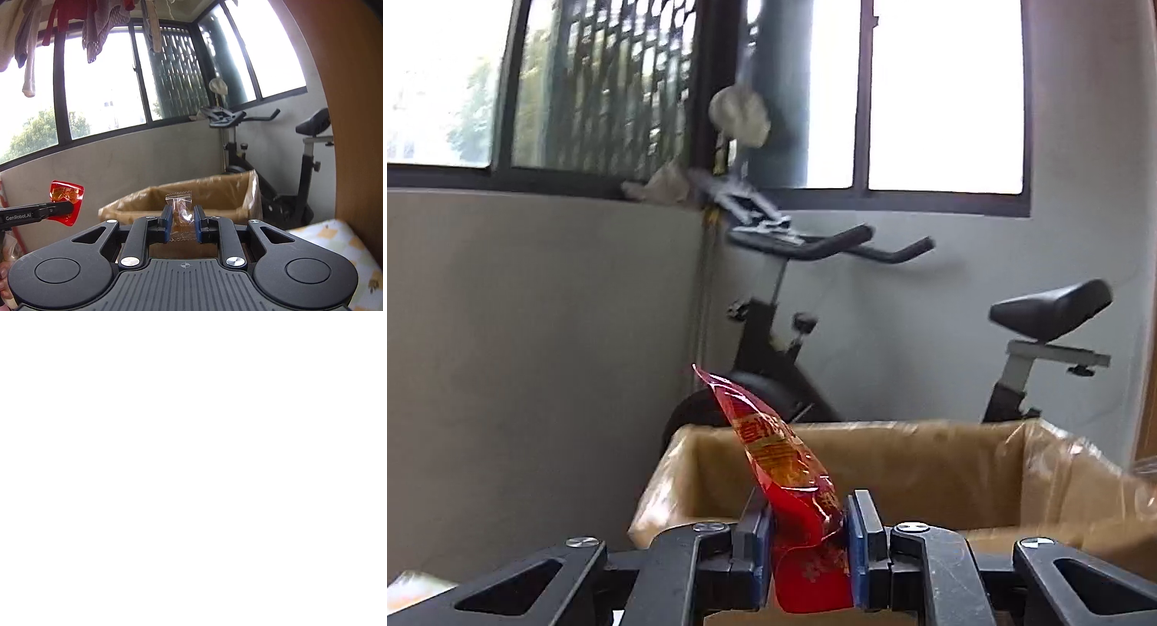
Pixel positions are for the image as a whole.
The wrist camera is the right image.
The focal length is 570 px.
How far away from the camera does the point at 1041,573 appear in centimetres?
7.6

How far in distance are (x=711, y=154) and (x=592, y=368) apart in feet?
2.77

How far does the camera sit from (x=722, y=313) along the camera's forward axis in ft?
5.57

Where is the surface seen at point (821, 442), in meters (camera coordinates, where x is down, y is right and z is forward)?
(0.098, 0.037, 0.433)

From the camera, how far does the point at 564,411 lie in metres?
1.29

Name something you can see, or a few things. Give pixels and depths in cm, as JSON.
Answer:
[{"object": "black exercise bike", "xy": [1054, 313], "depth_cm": 92.1}, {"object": "small red plastic snack packet", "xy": [794, 487], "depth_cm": 12.2}, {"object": "open brown cardboard box", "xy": [973, 461], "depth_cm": 43.3}]

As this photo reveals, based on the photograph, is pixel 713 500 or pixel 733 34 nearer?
pixel 713 500

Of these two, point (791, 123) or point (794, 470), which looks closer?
point (794, 470)

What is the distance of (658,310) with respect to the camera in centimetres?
156.4

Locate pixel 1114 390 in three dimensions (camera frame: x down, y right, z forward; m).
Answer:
(0.158, 0.747, 1.097)

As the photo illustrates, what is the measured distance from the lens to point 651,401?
61.00 inches

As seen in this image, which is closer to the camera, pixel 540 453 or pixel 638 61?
pixel 540 453

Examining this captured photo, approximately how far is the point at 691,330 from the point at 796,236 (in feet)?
1.82

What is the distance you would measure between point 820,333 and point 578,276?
0.66 meters

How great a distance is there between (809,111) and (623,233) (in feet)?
2.40

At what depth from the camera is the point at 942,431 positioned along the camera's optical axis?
43.8cm

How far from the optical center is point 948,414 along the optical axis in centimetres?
135.6

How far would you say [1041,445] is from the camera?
413mm
